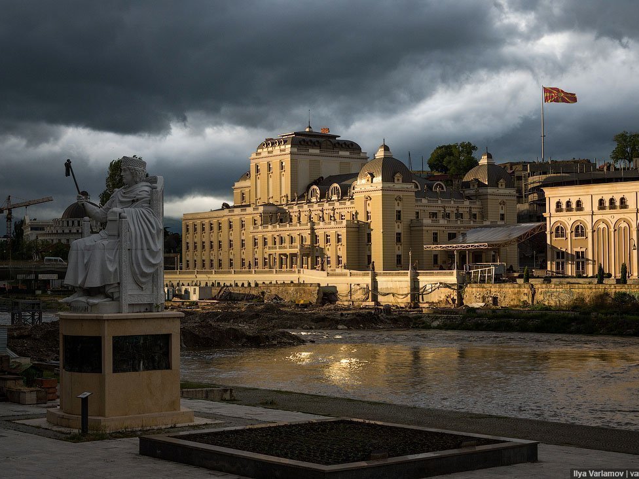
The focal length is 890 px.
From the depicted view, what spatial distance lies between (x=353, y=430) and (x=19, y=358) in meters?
16.8

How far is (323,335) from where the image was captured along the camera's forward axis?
66817mm

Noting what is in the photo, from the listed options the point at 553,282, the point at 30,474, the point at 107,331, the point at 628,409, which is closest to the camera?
the point at 30,474

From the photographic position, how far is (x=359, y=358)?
161 feet

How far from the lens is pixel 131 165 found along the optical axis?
20.7 meters

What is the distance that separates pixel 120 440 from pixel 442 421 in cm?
840

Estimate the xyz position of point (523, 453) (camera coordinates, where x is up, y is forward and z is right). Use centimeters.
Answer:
(-370, 1541, 353)

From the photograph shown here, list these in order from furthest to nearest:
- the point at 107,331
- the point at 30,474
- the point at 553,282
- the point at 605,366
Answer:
the point at 553,282, the point at 605,366, the point at 107,331, the point at 30,474

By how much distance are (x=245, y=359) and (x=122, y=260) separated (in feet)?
99.1

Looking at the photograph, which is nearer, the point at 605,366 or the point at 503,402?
the point at 503,402

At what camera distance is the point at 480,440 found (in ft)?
52.3

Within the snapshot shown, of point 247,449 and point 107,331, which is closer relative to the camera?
point 247,449

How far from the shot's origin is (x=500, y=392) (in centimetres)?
3355

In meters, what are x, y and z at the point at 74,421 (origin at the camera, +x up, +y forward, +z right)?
(-3.81, 18.60, -5.14)

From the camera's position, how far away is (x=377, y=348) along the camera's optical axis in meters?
55.7

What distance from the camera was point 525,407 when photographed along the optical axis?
2911 cm

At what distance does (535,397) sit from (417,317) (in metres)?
43.3

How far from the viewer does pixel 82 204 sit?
2010 cm

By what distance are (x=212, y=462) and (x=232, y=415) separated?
22.3ft

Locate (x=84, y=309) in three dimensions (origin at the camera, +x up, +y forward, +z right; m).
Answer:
(-1.50, 19.07, -5.06)

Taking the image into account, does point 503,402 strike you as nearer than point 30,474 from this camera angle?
No

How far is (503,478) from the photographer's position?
13.9m

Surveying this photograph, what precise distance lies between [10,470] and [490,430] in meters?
10.8
